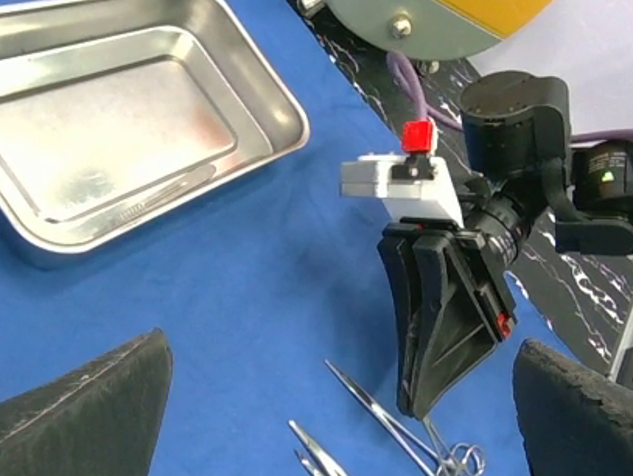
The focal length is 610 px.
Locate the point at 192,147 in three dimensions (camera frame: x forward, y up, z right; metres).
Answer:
(0.470, 0.068, -0.093)

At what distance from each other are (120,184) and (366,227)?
0.20m

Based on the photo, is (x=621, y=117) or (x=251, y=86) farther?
(x=621, y=117)

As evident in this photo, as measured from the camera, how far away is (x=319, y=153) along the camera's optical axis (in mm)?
535

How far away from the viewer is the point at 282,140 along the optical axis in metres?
0.50

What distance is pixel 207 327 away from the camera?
40.8 cm

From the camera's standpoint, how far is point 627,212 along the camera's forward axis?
403 mm

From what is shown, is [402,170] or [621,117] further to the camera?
[621,117]

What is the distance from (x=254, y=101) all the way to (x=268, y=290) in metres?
0.16

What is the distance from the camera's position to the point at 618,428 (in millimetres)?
87

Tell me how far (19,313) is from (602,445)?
335mm

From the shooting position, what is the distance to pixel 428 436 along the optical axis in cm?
46.5

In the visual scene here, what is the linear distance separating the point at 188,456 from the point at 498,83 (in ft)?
1.05

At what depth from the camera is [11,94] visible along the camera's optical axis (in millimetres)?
411

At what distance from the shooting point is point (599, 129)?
76.9 cm

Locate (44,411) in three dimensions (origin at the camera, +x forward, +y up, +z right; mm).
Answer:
(95, -27, -42)

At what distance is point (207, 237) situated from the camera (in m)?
0.44

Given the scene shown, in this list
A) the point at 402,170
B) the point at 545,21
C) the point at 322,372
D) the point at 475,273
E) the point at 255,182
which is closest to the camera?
the point at 402,170

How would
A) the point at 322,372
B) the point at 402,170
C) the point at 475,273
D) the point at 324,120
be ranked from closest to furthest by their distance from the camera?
the point at 402,170 < the point at 475,273 < the point at 322,372 < the point at 324,120

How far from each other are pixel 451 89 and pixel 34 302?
20.58 inches

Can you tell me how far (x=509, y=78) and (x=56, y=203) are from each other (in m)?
0.31

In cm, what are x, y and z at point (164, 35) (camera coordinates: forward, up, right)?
(50.1, 16.1, -12.1)

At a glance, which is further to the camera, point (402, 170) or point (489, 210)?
point (489, 210)
